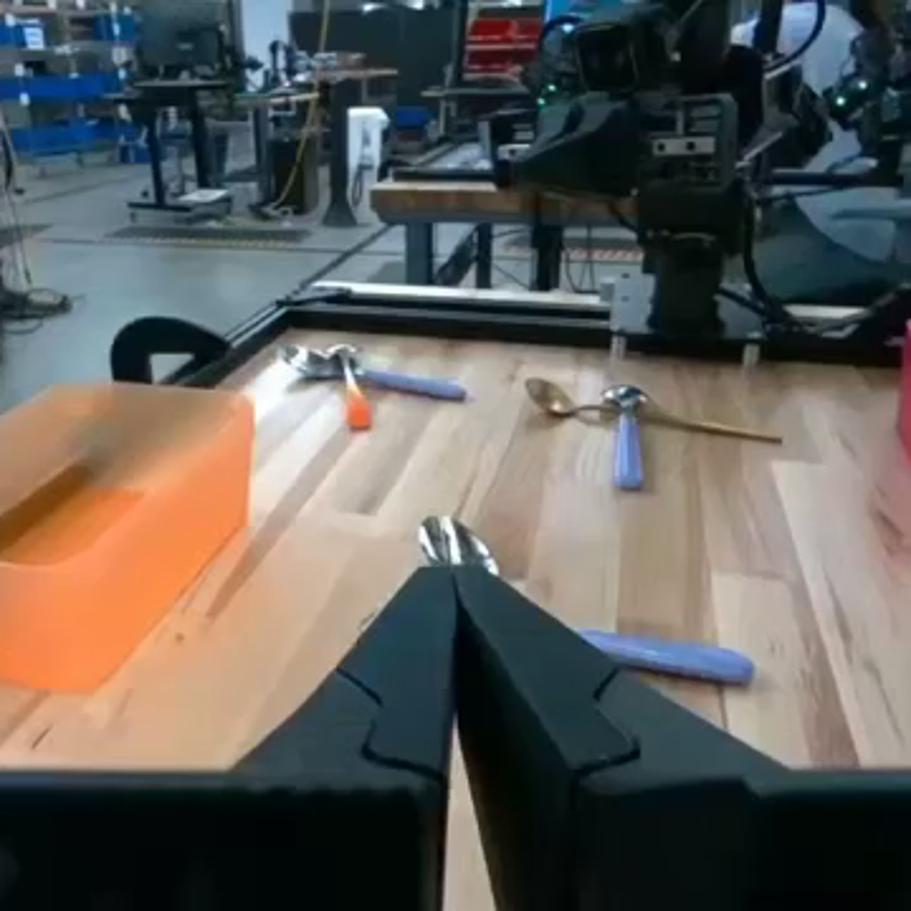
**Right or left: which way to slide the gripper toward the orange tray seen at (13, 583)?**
left

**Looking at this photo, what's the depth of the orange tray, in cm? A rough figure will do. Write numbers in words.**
thirty-one centimetres

